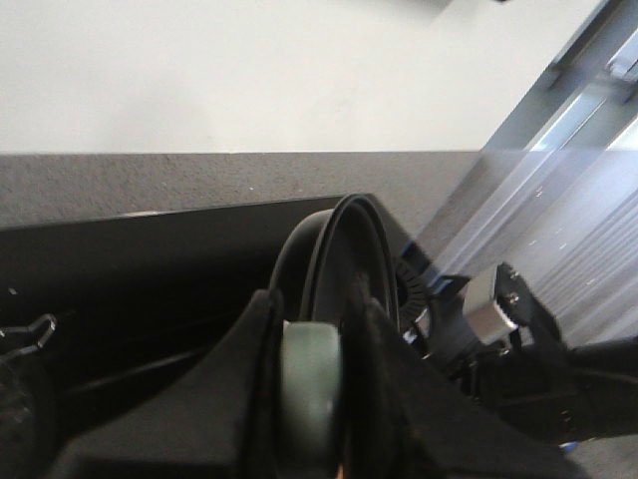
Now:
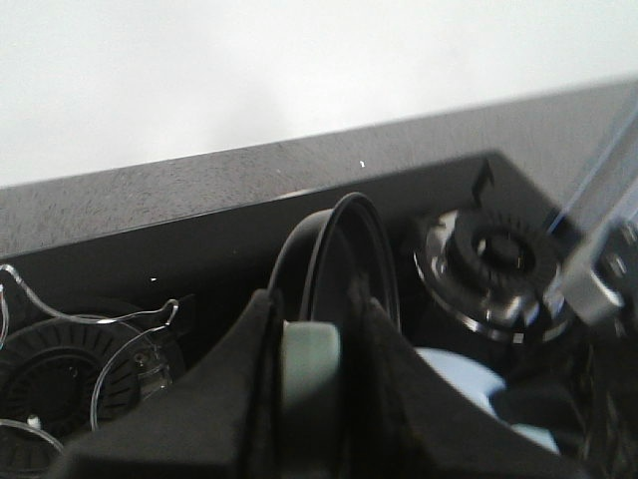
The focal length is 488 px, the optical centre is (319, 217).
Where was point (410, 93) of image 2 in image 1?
[301, 128]
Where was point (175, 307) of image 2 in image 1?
[53, 325]
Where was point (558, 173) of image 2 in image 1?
[419, 220]
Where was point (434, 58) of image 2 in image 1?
[327, 99]
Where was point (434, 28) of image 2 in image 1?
[332, 72]
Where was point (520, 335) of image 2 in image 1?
hidden
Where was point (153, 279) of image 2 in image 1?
[12, 292]
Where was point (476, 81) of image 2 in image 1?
[358, 128]
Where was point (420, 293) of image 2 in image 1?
hidden
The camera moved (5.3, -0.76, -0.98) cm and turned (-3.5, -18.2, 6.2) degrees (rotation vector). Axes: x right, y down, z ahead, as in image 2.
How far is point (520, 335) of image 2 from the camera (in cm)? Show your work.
Same point in image 1: hidden, so can't triangulate
Estimated depth ≈ 48.0 cm
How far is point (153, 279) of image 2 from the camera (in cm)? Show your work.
Same point in image 1: (12, 292)
Lens distortion: small
With the camera's turn undone = (12, 292) rotated by (3.5, 18.2, -6.2) degrees = (206, 275)
Shift in x = 206 - 153 = 53 px
Pixels from centre = 206 - 319 = -113 px
Depth = (focal length × move right - pixels from centre × move ahead) / shift = (488 × 5.3 - (-113) × (-0.98)) / 53 = (2586.4 - 110.74) / 53 = 2475.66 / 53 = 46.7 cm
